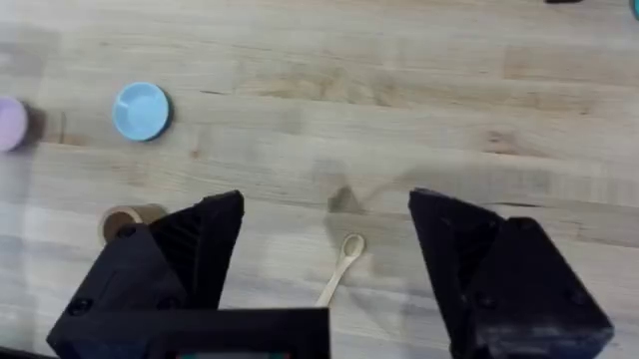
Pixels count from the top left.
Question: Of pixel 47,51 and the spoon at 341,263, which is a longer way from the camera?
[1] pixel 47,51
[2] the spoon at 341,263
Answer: 1

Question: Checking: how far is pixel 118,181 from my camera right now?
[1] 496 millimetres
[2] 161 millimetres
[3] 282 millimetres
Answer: 1

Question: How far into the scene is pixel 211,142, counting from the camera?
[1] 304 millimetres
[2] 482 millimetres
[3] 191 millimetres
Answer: 2

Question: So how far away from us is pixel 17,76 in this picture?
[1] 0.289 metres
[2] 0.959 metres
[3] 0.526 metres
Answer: 3

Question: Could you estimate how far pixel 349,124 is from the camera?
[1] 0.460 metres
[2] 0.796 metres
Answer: 1

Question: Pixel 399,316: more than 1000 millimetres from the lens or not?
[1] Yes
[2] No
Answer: 2

